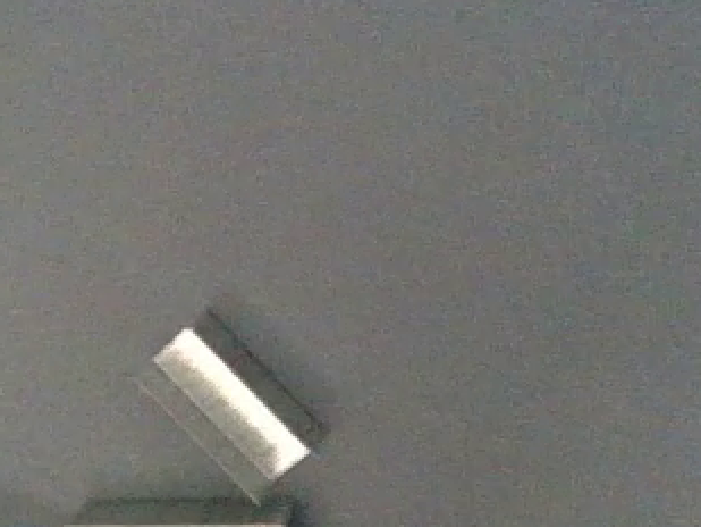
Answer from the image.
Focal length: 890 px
estimated depth of pixel (94, 469):
13.8 centimeters.
sensor-to-pixel (434, 121) distance:
12.1 centimeters.
estimated depth of pixel (230, 7):
12.1 centimeters.
pixel (66, 380) distance from lens:
13.5 centimeters.
pixel (282, 169) range from camera:
12.4 centimeters.
